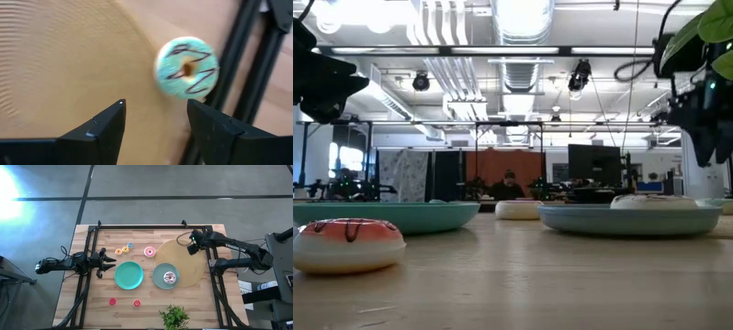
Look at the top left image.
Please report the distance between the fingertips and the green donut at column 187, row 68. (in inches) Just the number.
4.6
